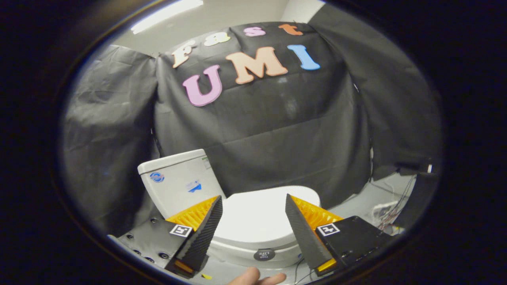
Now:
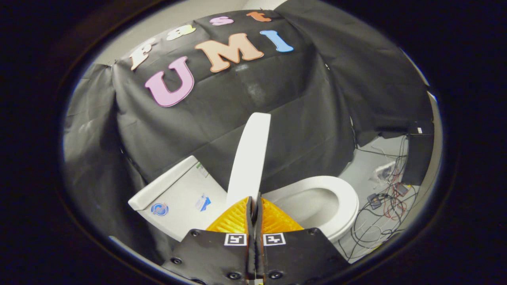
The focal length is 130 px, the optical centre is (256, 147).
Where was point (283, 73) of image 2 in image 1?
[305, 92]
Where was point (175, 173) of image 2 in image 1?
[179, 157]
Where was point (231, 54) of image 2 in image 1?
[256, 67]
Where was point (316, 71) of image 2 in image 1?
[342, 93]
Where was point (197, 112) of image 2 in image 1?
[220, 116]
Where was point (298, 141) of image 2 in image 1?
[304, 161]
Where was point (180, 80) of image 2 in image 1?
[210, 85]
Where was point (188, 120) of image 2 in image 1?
[211, 121]
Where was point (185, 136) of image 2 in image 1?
[205, 134]
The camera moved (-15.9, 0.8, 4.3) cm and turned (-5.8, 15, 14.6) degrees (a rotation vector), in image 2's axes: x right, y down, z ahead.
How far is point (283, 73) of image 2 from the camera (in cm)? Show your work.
In image 1: (305, 92)
Lens distortion: too large to triangulate
Depth by eye: about 65.2 cm
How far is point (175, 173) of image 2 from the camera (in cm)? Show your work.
In image 1: (179, 157)
Lens distortion: too large to triangulate
Depth by eye: about 31.8 cm
